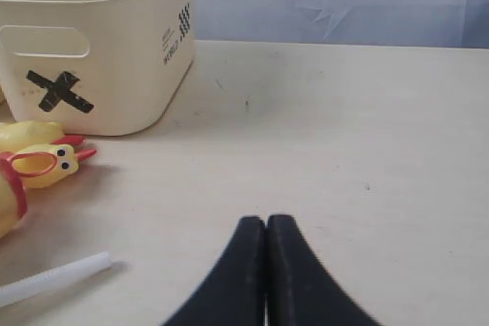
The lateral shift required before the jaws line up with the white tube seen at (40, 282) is 15 cm to the left.
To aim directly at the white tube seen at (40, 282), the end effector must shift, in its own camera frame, down.
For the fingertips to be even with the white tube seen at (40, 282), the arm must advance 16 cm.
